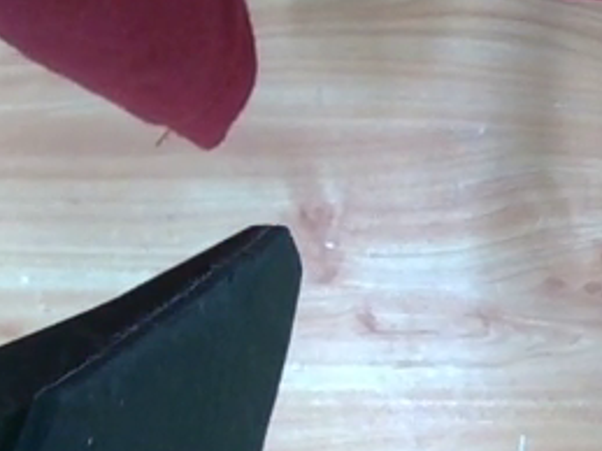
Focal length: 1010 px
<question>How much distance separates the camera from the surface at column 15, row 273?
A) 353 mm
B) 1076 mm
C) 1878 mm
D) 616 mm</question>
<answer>A</answer>
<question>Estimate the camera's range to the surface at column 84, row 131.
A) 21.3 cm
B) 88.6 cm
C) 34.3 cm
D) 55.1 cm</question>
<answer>C</answer>
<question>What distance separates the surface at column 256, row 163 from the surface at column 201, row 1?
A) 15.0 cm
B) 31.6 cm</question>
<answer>A</answer>
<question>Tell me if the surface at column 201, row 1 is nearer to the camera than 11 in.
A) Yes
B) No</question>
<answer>A</answer>
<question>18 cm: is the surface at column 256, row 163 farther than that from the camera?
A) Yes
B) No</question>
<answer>A</answer>
